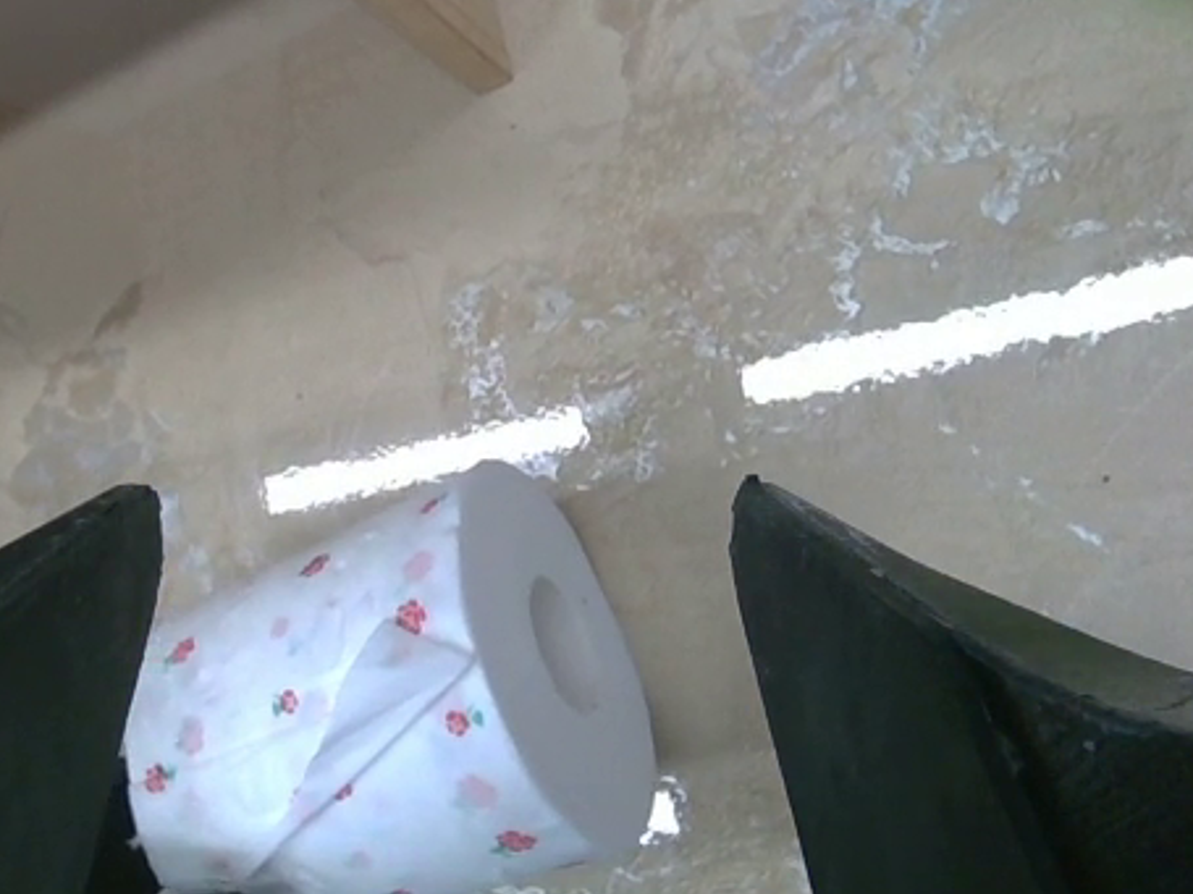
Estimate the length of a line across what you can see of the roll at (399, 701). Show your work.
Real size ≈ 14.6 cm
Edges: (133, 776), (623, 640)
Size in pixels = √((623 − 133)² + (776 − 640)²) = 509 px
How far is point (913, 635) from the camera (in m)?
0.089
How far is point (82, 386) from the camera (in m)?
0.452
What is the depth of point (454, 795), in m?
0.248
